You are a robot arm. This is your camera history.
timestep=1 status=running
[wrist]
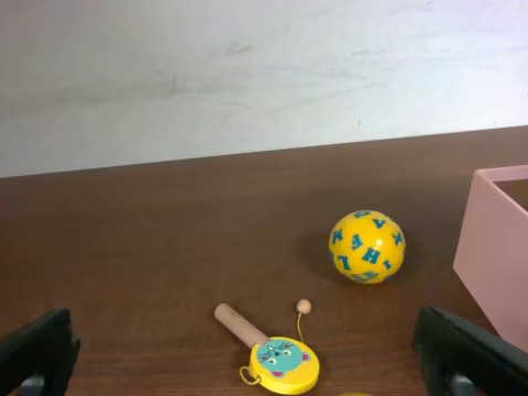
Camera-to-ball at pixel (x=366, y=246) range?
0.317 m.
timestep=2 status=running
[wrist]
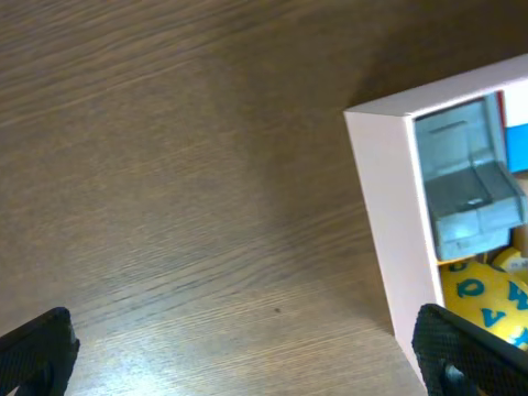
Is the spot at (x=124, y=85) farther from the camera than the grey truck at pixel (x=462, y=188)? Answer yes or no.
Yes.
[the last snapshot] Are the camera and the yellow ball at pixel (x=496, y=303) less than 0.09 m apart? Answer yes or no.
No.
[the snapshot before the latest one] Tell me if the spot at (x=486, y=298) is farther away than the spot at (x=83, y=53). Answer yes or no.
No.
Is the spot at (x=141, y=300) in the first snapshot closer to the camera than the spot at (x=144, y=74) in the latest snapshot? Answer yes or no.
No.
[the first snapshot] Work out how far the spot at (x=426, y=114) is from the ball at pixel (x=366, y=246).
0.398 m.
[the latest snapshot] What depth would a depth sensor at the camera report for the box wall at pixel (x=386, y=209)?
0.210 m.
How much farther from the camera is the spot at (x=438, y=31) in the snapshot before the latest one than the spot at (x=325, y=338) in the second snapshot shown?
0.271 m.
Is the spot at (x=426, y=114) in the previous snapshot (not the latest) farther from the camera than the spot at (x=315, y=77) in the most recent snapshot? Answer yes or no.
Yes.
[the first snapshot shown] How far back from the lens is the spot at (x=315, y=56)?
0.573 m.
